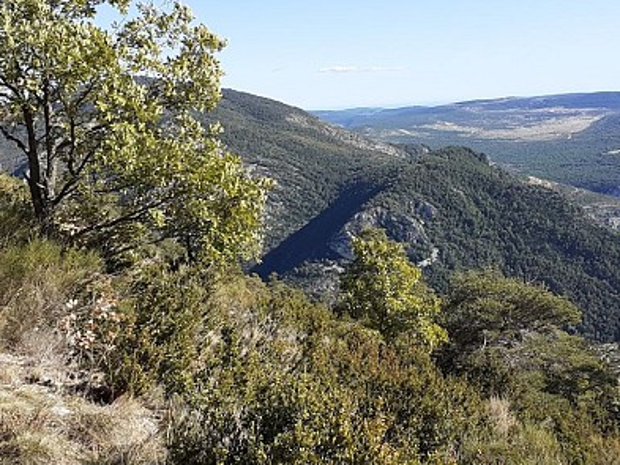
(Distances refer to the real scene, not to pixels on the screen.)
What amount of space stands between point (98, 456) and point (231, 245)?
442cm

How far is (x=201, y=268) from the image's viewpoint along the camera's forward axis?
8.47m

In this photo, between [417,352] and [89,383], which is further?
[417,352]

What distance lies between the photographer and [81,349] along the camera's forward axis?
6.34 metres

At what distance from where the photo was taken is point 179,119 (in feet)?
30.0

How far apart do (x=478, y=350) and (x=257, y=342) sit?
19.9m

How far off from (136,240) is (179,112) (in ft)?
7.09

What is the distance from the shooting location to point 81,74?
7.54 meters

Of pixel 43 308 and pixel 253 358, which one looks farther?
pixel 43 308

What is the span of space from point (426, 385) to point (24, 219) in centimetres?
636

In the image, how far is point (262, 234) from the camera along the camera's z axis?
9619mm

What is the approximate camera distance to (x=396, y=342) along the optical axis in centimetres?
1357

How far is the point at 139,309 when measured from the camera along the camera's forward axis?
22.0 feet

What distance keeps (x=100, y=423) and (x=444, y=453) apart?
3.05 meters

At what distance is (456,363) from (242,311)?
9661 millimetres

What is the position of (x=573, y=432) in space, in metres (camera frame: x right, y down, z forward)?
(4.88, 3.70, 10.64)

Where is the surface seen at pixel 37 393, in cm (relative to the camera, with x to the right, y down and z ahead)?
(-245, 145, 558)

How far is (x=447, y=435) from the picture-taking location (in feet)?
21.9

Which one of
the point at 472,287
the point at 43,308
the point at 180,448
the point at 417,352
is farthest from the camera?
the point at 472,287

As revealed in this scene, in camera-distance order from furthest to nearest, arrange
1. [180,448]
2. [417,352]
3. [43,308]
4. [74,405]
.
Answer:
[417,352] > [43,308] > [74,405] > [180,448]

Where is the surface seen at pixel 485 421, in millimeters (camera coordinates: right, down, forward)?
(2560, 2754, 8476)

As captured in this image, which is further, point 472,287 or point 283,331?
point 472,287

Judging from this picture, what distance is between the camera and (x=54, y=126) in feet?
29.7
